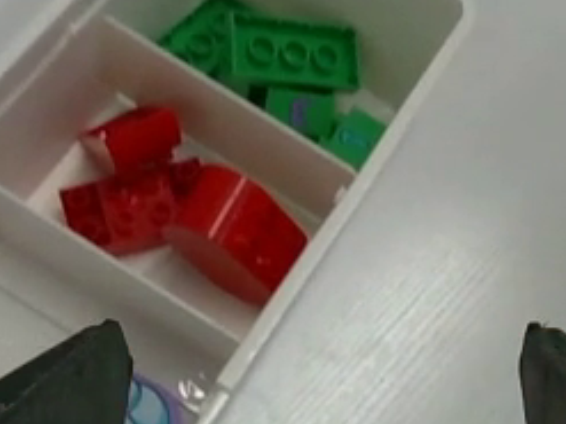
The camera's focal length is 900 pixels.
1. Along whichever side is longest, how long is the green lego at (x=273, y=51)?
6.0 centimeters
